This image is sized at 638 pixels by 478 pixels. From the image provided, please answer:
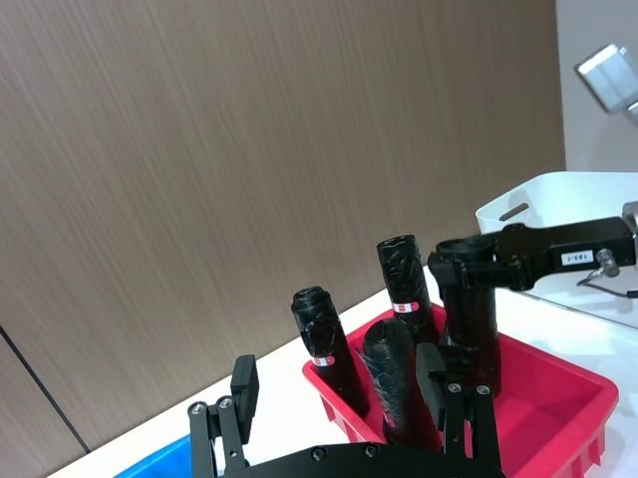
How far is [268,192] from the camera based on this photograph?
22.29 inches

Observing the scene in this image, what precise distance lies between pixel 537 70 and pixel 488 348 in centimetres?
63.7

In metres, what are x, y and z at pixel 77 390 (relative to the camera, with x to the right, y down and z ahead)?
(-0.313, 0.202, 0.499)

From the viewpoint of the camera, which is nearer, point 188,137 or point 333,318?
point 333,318

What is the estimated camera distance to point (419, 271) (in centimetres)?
44.5

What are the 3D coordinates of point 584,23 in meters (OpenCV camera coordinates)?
(0.482, -0.384, 0.711)

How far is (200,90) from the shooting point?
1.644 feet

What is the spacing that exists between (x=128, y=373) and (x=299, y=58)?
1.615 ft

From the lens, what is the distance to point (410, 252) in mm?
436

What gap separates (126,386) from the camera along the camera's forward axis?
0.526m

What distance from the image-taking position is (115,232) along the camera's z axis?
1.598ft

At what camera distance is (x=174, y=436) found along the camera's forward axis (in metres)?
0.505

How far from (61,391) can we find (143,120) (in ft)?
1.168

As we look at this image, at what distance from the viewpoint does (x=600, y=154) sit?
0.780 m

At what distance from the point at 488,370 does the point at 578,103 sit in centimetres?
66.6

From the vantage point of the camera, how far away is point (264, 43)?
0.525 m

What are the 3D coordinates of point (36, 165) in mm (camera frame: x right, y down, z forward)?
(-321, -77, 439)

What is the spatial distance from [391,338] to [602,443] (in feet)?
0.659

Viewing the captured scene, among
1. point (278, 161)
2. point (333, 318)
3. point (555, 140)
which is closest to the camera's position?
point (333, 318)

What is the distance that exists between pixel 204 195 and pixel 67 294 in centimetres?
20.5

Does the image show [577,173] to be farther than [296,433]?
Yes

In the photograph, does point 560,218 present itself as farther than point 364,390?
Yes

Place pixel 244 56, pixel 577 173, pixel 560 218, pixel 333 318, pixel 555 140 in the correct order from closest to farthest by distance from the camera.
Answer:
pixel 333 318
pixel 244 56
pixel 577 173
pixel 560 218
pixel 555 140
